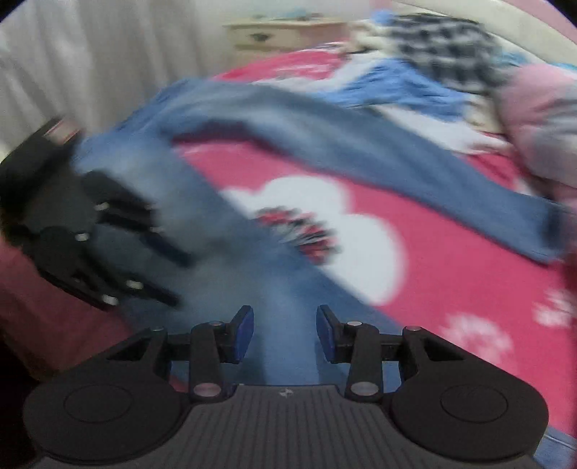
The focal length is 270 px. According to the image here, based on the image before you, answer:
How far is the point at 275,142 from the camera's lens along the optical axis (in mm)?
365

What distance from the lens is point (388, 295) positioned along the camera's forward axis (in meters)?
0.24

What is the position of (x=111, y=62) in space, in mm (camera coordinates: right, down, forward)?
(-836, -882, 857)

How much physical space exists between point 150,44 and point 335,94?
3.705 ft

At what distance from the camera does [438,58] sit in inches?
16.08

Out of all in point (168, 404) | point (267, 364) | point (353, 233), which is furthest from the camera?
point (353, 233)

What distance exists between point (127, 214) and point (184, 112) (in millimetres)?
271

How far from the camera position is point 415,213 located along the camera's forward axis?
298 mm

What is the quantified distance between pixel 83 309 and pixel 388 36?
2.652 ft

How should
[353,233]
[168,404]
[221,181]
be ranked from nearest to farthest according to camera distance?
1. [168,404]
2. [353,233]
3. [221,181]

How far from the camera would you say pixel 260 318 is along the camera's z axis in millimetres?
222

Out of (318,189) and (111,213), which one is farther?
(318,189)

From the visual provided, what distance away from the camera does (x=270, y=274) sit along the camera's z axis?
240mm

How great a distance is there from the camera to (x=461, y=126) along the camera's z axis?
1.299ft

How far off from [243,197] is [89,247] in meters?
0.19

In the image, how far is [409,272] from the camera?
251mm

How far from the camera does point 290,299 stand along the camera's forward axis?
8.88 inches

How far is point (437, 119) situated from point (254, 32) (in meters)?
1.20

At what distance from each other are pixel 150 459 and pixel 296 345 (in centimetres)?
18.3

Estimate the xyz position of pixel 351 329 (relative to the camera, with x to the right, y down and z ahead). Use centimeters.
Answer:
(2.4, 3.0, 9.3)

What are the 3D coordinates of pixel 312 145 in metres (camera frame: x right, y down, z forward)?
(0.037, -0.144, 0.364)

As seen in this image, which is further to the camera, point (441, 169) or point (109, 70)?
point (109, 70)

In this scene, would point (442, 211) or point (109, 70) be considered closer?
point (442, 211)
